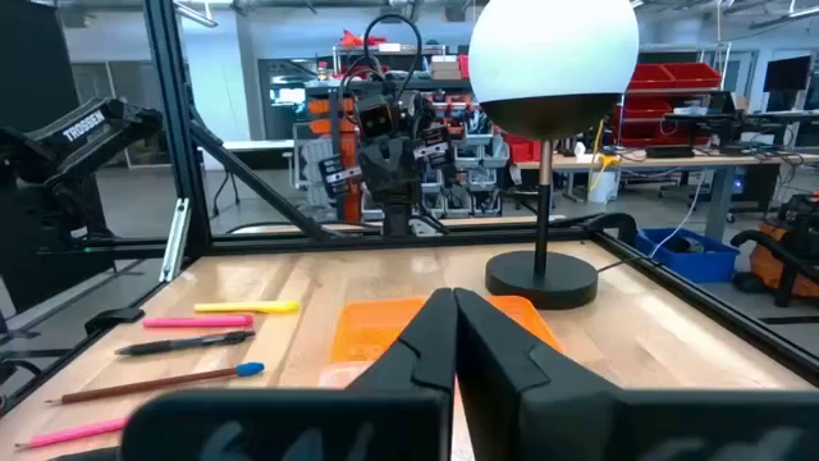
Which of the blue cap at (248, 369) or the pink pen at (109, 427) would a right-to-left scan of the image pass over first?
the blue cap

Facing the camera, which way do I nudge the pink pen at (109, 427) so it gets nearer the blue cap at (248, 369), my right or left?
left

